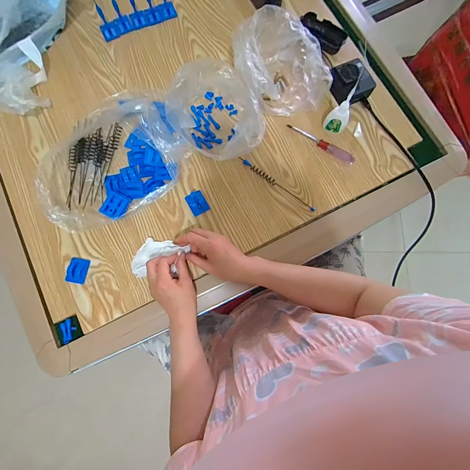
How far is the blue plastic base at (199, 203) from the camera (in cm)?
50.6
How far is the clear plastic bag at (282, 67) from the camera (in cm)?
52.6
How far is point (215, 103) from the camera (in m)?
0.461
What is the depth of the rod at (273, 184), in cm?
52.4
